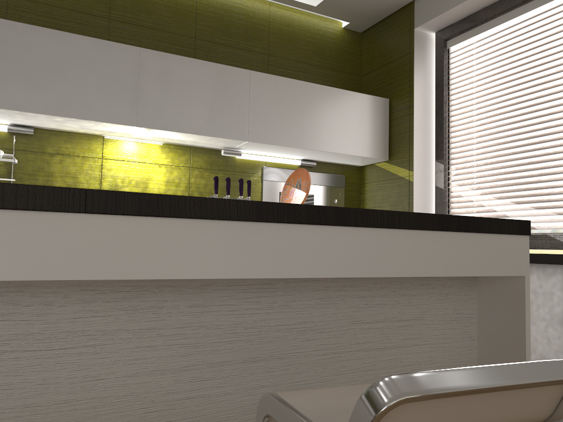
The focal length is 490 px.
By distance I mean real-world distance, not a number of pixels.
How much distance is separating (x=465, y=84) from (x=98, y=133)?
7.34 ft

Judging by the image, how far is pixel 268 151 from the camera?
124 inches

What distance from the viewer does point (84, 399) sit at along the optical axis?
121cm

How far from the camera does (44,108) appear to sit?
7.78ft

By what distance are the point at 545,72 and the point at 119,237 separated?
12.0 metres

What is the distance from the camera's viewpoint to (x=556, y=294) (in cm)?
227

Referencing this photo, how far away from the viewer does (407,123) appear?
324cm

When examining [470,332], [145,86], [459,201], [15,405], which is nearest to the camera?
[15,405]

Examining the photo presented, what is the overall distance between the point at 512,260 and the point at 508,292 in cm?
15

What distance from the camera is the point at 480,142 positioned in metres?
2.94

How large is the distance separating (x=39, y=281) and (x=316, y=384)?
0.86 meters

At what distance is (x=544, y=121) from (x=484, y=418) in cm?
228

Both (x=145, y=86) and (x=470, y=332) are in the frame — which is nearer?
(x=470, y=332)

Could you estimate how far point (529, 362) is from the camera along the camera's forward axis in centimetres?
73

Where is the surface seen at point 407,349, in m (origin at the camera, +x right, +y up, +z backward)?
(0.44, -0.48, -1.70)

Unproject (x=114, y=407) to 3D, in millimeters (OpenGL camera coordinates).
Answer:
(-427, -502, -1244)

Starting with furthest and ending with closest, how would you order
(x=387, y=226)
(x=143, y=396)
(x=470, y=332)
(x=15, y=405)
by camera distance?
1. (x=470, y=332)
2. (x=387, y=226)
3. (x=143, y=396)
4. (x=15, y=405)

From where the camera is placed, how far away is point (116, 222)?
1.08 metres

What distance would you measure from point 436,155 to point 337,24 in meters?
1.26

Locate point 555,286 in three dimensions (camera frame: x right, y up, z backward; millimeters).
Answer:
(1280, -351, -2281)

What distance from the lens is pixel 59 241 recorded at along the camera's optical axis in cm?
102

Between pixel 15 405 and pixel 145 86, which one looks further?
pixel 145 86

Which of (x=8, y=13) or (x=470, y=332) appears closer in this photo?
(x=470, y=332)
